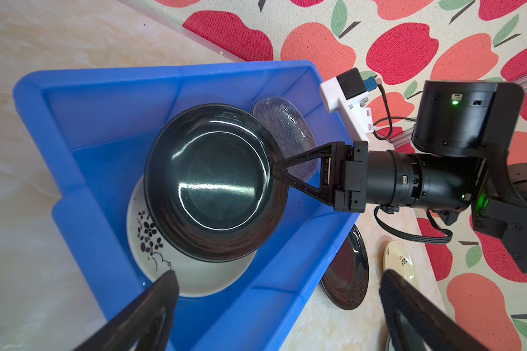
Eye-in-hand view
By how much should the gripper move forward to bring its tips level with the glossy black plate at pixel [212, 177] in inches?
5.2 in.
Is the glossy black plate at pixel [212, 177] positioned to the left or right of the gripper in this frame?
For the glossy black plate at pixel [212, 177], it's left.
